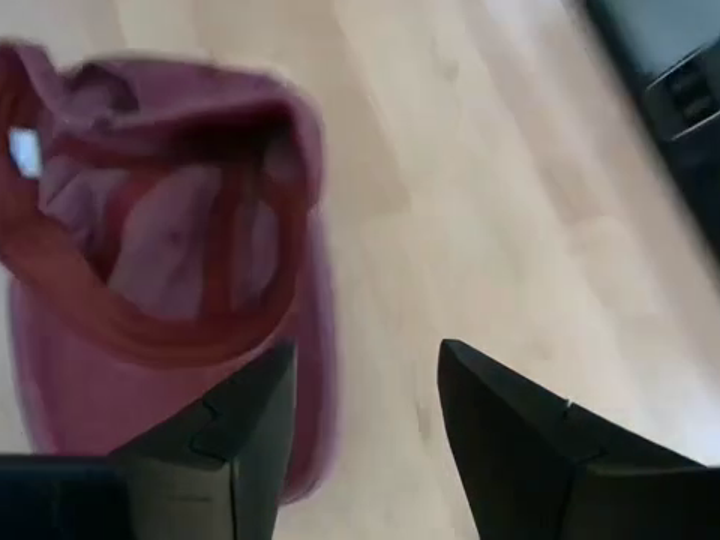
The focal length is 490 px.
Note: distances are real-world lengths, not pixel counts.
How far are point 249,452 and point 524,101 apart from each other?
350mm

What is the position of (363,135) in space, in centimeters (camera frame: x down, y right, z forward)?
(-8.9, 0.2, 32.3)

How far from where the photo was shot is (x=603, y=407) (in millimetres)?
301

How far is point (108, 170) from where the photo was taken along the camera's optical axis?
0.856 ft

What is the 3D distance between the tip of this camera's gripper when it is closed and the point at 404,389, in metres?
0.18

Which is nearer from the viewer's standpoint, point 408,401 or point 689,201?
point 408,401

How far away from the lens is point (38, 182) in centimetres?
26.0

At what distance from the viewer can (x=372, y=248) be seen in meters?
0.30

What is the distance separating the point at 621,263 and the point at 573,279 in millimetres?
39

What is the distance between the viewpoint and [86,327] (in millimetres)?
240

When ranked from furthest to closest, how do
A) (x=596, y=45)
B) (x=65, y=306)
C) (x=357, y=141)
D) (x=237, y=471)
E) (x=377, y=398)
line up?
(x=596, y=45), (x=357, y=141), (x=377, y=398), (x=65, y=306), (x=237, y=471)

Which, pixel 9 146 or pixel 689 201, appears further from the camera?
pixel 689 201

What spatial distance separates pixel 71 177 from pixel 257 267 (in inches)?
4.52

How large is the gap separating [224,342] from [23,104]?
0.18m

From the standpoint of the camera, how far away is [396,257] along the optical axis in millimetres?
302

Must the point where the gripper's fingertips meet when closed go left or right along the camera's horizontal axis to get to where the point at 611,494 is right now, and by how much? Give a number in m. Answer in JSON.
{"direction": "right", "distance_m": 0.021}

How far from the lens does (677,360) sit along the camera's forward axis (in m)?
0.32

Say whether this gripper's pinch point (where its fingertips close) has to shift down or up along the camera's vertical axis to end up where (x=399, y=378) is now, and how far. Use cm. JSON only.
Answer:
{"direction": "down", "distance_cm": 4.3}

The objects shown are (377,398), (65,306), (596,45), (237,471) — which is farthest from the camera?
(596,45)

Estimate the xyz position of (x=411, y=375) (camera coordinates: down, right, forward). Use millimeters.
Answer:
(61, 29, 283)

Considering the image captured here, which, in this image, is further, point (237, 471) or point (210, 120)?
point (210, 120)

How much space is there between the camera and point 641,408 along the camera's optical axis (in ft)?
1.00

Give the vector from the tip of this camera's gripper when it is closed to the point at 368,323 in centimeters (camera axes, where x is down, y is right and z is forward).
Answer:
(1.1, 0.2, 17.8)

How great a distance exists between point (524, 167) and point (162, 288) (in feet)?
0.81

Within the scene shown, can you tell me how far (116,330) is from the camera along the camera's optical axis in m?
0.24

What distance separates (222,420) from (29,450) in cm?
23.8

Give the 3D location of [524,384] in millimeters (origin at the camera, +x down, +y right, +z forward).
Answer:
(18, 26, 78)
